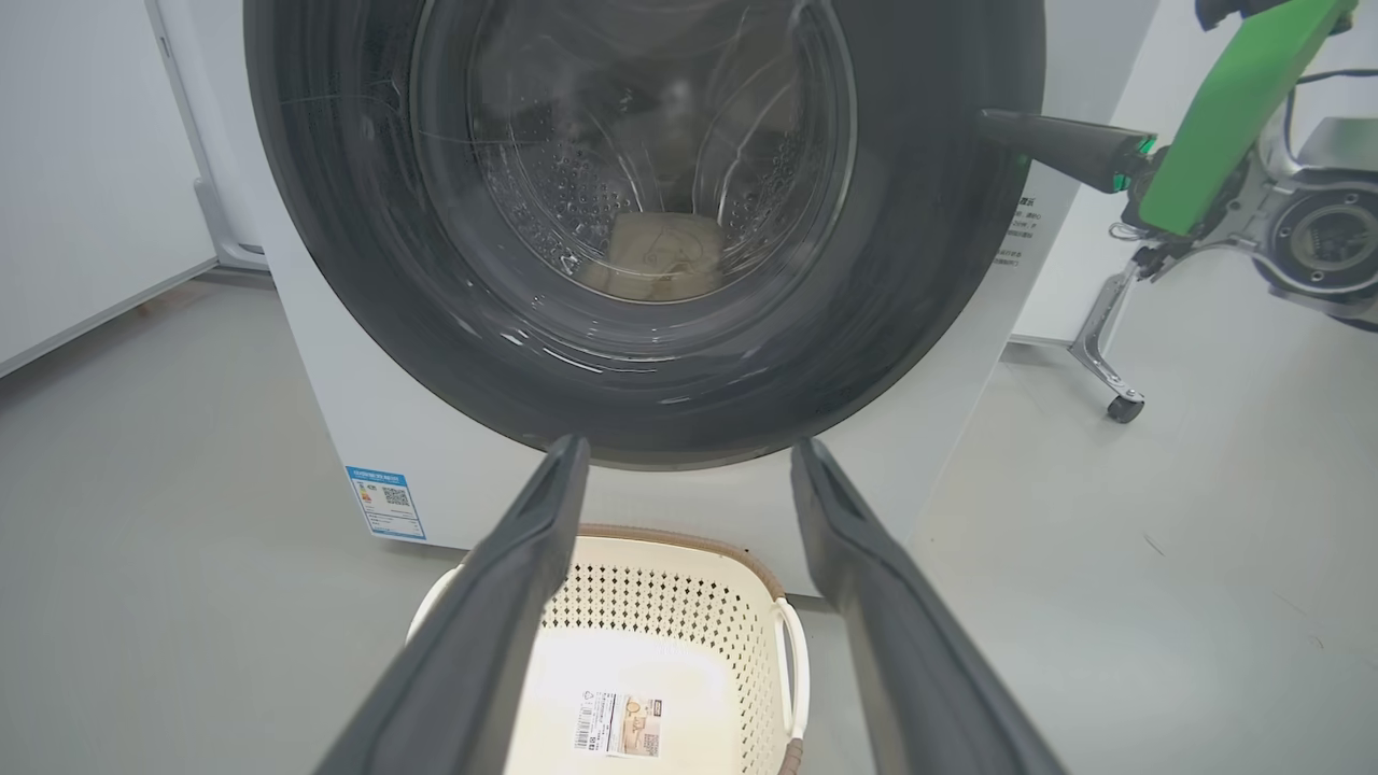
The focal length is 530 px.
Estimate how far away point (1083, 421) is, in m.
0.98
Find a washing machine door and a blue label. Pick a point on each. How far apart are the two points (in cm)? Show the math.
Washing machine door: at (914, 269), depth ≈ 33.5 cm
Blue label: at (385, 501), depth ≈ 56.9 cm
Gap in the image plane ≈ 51.5 cm
Depth gap = 56.9 - 33.5 = 23.4 cm
Straight-line distance = sqrt(gap in the image plane^2 + depth gap^2) = sqrt(51.5^2 + 23.4^2) = 56.6 cm
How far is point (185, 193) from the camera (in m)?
0.98
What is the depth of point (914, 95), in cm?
29.4
